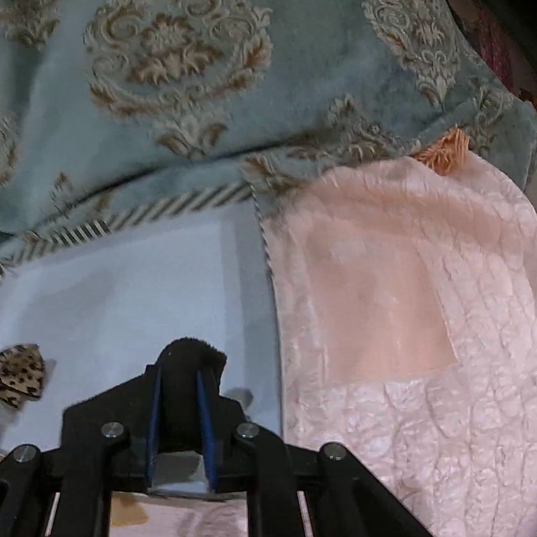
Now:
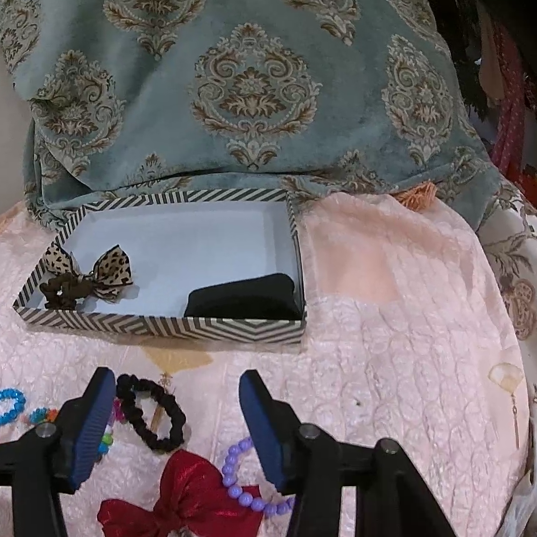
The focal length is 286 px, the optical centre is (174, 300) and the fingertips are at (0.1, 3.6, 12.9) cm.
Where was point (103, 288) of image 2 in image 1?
[1, 387]
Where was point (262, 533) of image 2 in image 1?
out of view
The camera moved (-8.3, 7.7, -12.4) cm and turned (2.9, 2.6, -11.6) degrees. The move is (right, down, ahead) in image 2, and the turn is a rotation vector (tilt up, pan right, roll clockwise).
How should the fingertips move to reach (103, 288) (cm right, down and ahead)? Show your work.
In image 1: (1, 387)
Lens distortion: too large to triangulate
Estimated depth ≈ 33.2 cm
Right of the camera ≈ -8.4 cm
Down from the camera ≈ -1.5 cm
From the fingertips = (right, down, depth) - fingertips = (-8.4, -1.5, 33.2) - (0.1, 3.6, 12.9) = (-8.5, -5.1, 20.3) cm
Between the fingers? no
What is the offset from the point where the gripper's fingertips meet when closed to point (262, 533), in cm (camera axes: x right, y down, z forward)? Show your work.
In image 1: out of view, so can't triangulate
Estimated depth ≈ 13.7 cm
Right of the camera ≈ 5.9 cm
Down from the camera ≈ 15.6 cm
From the fingertips = (right, down, depth) - fingertips = (5.9, 15.6, 13.7) - (0.1, 3.6, 12.9) = (5.8, 12.0, 0.8) cm
Between the fingers? no
